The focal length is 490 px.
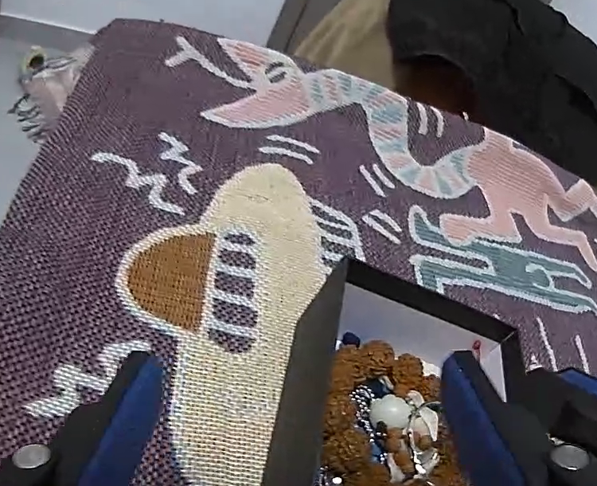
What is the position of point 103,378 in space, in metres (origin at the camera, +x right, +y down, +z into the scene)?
(-0.084, 0.059, 0.194)

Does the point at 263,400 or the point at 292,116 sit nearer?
the point at 263,400

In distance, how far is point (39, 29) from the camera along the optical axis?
147.8cm

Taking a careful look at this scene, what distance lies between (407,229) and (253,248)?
0.130 metres

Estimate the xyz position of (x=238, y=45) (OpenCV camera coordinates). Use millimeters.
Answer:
(-51, -165, 386)

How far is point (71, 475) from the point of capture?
7.1 cm

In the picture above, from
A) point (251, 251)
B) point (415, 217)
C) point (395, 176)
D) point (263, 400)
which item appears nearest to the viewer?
point (263, 400)

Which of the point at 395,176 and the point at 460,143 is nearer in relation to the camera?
the point at 395,176

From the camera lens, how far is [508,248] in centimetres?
39.7

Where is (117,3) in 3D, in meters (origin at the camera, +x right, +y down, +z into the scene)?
(-0.626, -0.820, 1.464)

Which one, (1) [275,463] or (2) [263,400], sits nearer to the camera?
(1) [275,463]

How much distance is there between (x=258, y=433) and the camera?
209 mm

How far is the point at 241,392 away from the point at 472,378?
0.140 meters

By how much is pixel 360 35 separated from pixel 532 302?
1.329ft

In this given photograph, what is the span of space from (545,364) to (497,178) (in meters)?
0.207

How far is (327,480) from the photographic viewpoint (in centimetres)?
18.4

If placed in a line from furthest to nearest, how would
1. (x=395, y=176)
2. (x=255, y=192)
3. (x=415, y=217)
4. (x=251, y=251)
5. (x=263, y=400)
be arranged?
(x=395, y=176), (x=415, y=217), (x=255, y=192), (x=251, y=251), (x=263, y=400)

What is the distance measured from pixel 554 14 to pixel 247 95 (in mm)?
582

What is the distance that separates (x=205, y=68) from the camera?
0.375m

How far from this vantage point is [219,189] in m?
0.302

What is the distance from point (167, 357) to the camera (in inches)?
8.46

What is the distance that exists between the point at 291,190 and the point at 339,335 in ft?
0.394

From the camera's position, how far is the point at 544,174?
1.548ft
